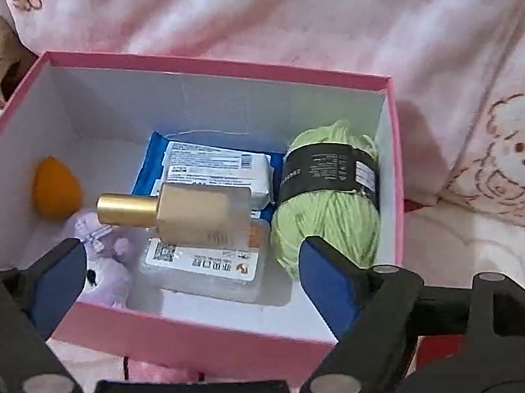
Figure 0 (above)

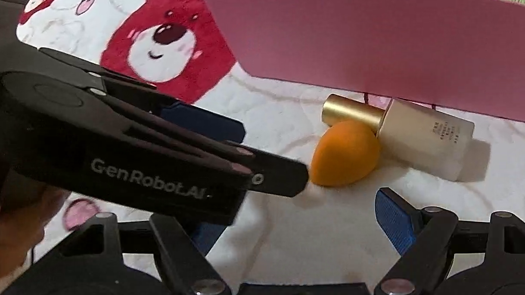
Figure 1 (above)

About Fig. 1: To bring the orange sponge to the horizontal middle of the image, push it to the left.
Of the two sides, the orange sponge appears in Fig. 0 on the left.
